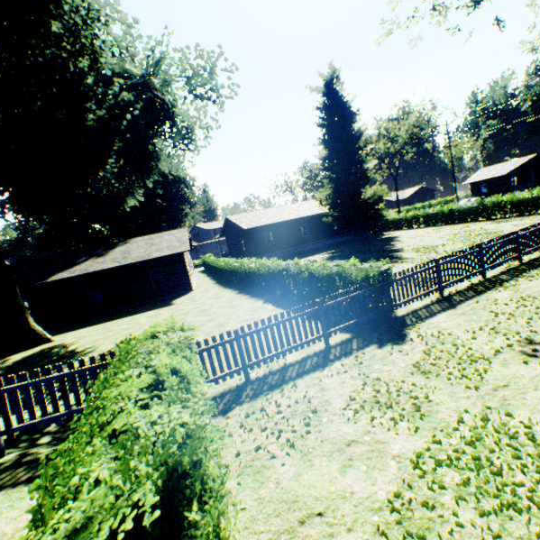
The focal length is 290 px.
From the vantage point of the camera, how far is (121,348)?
17.2 feet

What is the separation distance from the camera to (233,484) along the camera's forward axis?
443 cm

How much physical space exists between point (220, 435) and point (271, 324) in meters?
4.98

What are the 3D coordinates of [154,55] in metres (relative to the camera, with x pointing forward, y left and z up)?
(17.09, 6.83, 12.75)

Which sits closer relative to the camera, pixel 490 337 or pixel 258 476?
pixel 258 476

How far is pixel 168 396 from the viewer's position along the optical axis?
3257 mm

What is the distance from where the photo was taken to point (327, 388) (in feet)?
20.7

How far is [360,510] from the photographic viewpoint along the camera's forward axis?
3595 mm

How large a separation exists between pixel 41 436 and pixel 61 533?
21.1ft

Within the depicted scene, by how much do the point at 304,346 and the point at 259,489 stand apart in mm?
4258

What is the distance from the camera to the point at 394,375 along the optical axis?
6.21 meters

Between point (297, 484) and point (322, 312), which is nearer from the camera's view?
point (297, 484)

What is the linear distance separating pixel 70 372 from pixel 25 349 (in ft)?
50.7

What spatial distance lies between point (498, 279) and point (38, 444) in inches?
572

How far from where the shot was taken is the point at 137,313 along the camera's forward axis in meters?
20.9

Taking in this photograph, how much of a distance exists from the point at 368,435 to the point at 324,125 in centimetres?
3510

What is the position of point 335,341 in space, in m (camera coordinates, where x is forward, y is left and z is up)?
(8.60, -1.97, -2.12)

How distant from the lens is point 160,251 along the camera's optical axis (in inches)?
962

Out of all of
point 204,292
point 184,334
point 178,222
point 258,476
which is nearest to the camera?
point 258,476

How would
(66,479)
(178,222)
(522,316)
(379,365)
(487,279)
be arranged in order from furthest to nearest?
(178,222) > (487,279) > (522,316) > (379,365) > (66,479)

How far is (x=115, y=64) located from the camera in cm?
1144

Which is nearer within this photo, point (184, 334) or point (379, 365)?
point (184, 334)

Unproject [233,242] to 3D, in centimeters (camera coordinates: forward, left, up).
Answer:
(3997, 507, 389)
